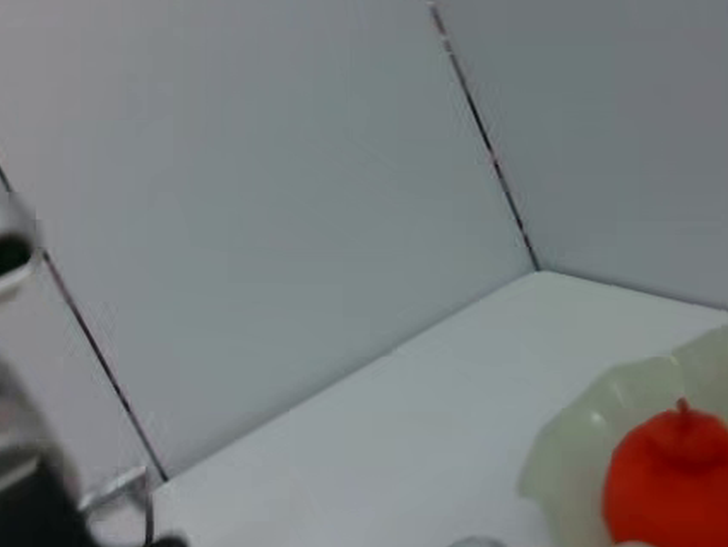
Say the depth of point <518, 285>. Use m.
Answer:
1.008 m
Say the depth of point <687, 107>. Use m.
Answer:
0.691 m
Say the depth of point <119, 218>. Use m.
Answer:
0.883 m
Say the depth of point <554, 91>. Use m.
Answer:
0.839 m
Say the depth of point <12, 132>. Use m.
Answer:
0.841 m
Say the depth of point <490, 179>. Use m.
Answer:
0.999 m
